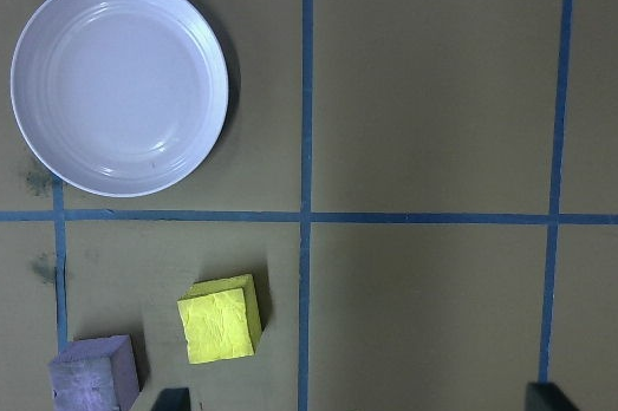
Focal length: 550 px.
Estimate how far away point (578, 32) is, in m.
0.513
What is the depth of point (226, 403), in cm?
55.1
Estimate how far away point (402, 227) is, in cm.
53.3
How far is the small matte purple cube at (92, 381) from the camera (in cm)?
48.5
